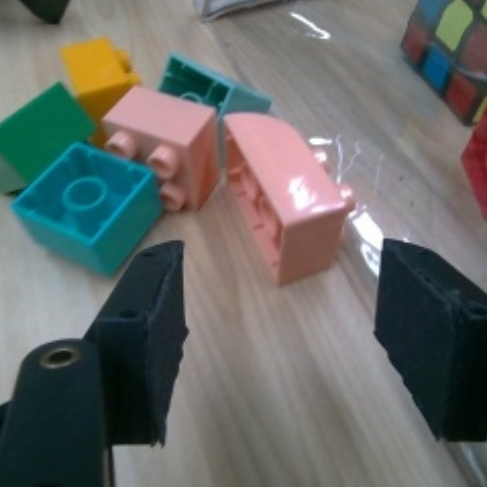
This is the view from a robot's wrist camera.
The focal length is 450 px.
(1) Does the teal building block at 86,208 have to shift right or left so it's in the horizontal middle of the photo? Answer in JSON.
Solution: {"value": "right"}
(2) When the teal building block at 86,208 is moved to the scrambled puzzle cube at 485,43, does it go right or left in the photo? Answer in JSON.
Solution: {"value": "right"}
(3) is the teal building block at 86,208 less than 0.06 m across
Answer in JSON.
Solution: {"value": true}
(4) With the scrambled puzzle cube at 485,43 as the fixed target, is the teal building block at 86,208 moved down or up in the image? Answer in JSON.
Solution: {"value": "up"}
